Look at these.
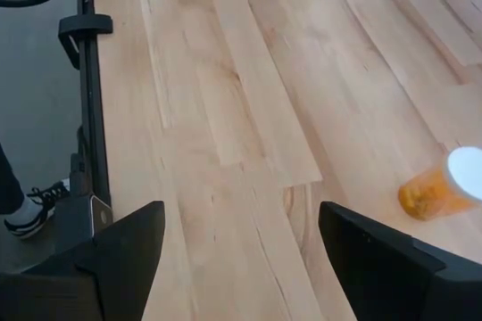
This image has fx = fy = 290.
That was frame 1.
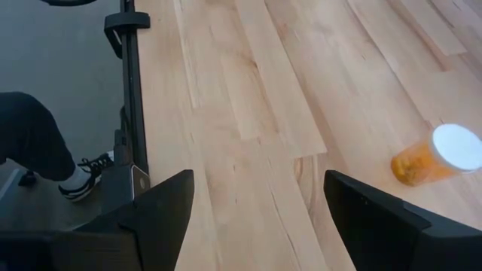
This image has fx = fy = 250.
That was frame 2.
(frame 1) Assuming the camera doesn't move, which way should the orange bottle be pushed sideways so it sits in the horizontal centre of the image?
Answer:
left
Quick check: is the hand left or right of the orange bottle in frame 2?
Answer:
left
